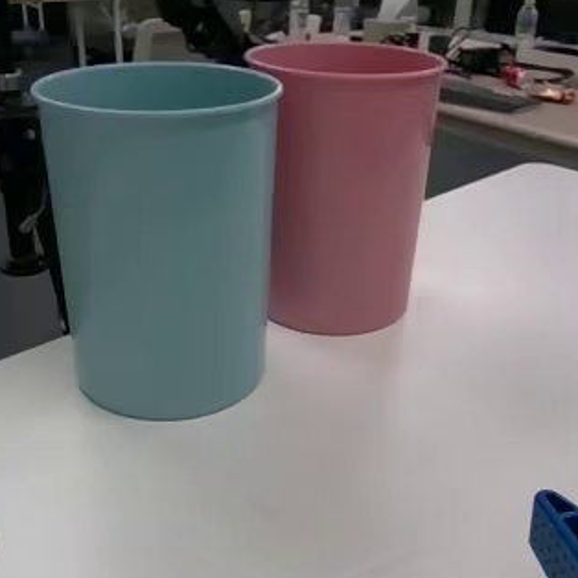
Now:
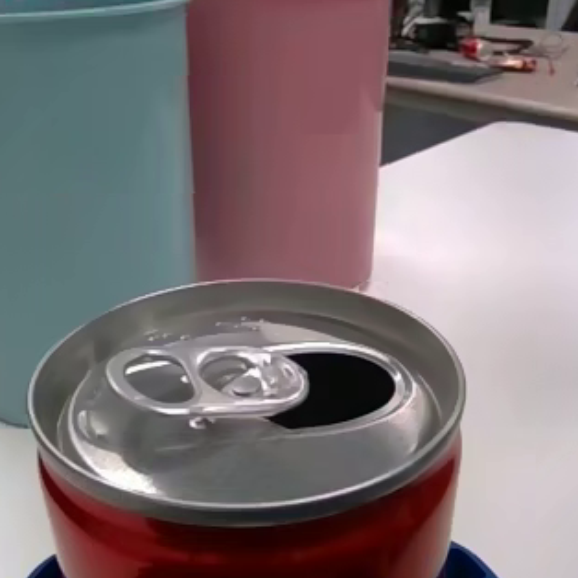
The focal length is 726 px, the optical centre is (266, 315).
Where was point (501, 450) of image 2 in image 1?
[506, 462]
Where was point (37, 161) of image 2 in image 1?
[164, 217]
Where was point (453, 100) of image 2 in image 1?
[491, 128]
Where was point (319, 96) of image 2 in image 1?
[377, 163]
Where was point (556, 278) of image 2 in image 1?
[567, 319]
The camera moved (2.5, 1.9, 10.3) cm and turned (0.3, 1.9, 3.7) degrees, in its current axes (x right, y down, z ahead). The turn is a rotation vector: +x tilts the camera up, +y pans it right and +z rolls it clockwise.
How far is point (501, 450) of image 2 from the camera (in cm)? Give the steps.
Match in image 1: (506, 462)
Lens distortion: small
Corrected for the turn = (506, 462) rotated by (-0.3, -1.9, -3.7) degrees = (489, 450)
Parallax in x = 489 - 501 = -12 px
Pixels from centre = 489 - 266 = 223 px
Depth = (focal length * move right - pixels from centre * move ahead) / parallax = (726 * 2.5 - 223 * 10.3) / (-12) = (1815 - 2296.9) / (-12) = -481.9 / (-12) = 40.2 cm
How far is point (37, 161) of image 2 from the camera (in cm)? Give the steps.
Match in image 1: (164, 217)
Lens distortion: small
Corrected for the turn = (164, 217) rotated by (-0.3, -1.9, -3.7) degrees = (133, 228)
Parallax in x = 133 - 37 = 96 px
Pixels from centre = 133 - 266 = -133 px
Depth = (focal length * move right - pixels from centre * move ahead) / parallax = (726 * 2.5 - (-133) * 10.3) / 96 = (1815 - (-1369.9)) / 96 = 3184.9 / 96 = 33.2 cm
